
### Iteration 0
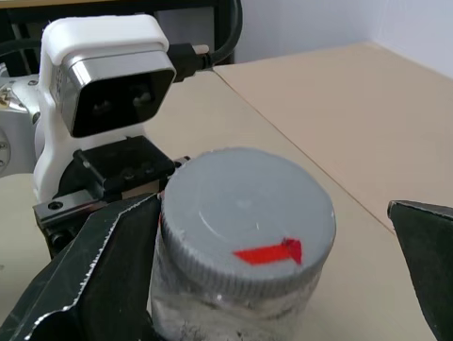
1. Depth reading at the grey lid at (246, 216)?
9.3 centimetres.

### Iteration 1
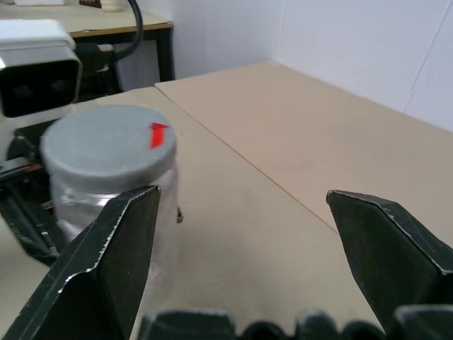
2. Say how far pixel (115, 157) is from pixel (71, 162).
1.5 centimetres.
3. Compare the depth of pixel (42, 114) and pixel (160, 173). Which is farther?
Pixel (42, 114).
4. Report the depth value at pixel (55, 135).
11.3 centimetres.

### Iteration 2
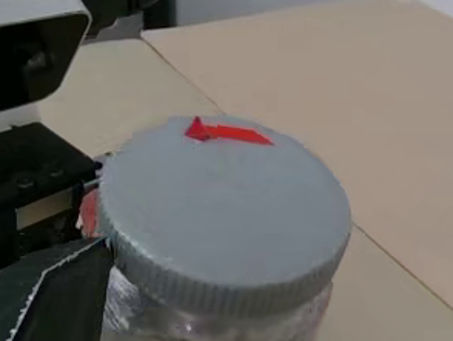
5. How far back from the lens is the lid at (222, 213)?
11.1 centimetres.
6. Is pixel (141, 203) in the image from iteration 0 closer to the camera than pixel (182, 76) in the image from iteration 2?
Yes.
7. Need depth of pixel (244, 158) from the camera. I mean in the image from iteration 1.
41.9 centimetres.
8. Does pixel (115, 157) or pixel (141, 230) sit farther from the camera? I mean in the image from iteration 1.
Pixel (115, 157).
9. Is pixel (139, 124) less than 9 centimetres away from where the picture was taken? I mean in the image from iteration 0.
No.
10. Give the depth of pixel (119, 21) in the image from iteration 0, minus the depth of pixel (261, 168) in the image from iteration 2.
2.8 centimetres.
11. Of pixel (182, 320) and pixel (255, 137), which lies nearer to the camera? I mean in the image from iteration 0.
Pixel (182, 320).
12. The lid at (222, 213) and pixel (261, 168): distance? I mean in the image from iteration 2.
1.7 centimetres.
